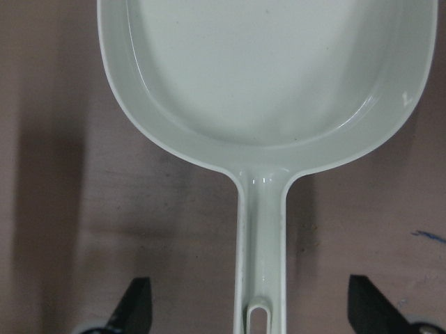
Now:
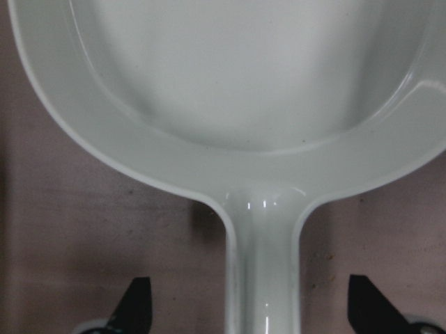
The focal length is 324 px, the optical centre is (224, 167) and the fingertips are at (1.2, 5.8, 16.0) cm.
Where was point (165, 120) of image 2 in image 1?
[195, 122]
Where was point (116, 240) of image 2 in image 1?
[155, 210]
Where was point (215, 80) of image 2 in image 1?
[231, 94]
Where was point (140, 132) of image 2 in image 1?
[177, 130]
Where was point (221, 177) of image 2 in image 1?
[235, 161]
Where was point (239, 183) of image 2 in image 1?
[248, 164]
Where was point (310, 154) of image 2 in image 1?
[299, 148]
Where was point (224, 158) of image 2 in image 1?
[237, 150]
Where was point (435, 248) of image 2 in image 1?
[396, 222]
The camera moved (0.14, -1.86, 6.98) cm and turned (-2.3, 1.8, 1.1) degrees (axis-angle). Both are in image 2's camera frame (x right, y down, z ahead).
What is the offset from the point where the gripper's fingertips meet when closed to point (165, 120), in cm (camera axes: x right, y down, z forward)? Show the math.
Same point in image 1: (195, 122)
Lens distortion: small
Corrected for the turn = (195, 122) rotated by (2.3, -1.8, -1.1) degrees = (183, 109)
Parallax in x = 183 - 165 = 18 px
Pixels from centre = 183 - 224 = -41 px
Depth = (focal length * move right - pixels from centre * move ahead) / parallax = (324 * 0.14 - (-41) * 6.98) / 18 = (45.36 - (-286.18)) / 18 = 331.54 / 18 = 18.4 cm
Right of the camera = (x - centre x) * depth / focal length = (165 - 224) * 18.4 / 324 = -3.4 cm
Down from the camera = (y - centre y) * depth / focal length = (120 - 167) * 18.4 / 324 = -2.7 cm
From the fingertips = (right, down, depth) - fingertips = (-3.4, -2.7, 18.4) - (1.2, 5.8, 16.0) = (-4.6, -8.5, 2.4) cm
If I closed now, would that point be between the fingertips? no
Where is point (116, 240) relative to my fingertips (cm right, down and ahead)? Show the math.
Same point in image 1: (155, 210)
Lens distortion: small
Corrected for the turn = (155, 210) rotated by (2.3, -1.8, -1.1) degrees = (145, 199)
Parallax in y = 199 - 240 = -41 px
Pixels from centre = 199 - 167 = 32 px
Depth = (focal length * move down - pixels from centre * move ahead) / parallax = (324 * (-1.86) - 32 * 6.98) / (-41) = (-602.64 - 223.36) / (-41) = -826 / (-41) = 20.1 cm
Right of the camera = (x - centre x) * depth / focal length = (116 - 224) * 20.1 / 324 = -6.7 cm
Down from the camera = (y - centre y) * depth / focal length = (240 - 167) * 20.1 / 324 = 4.5 cm
From the fingertips = (right, down, depth) - fingertips = (-6.7, 4.5, 20.1) - (1.2, 5.8, 16.0) = (-7.9, -1.3, 4.1) cm
If I closed now, would that point be between the fingertips? no
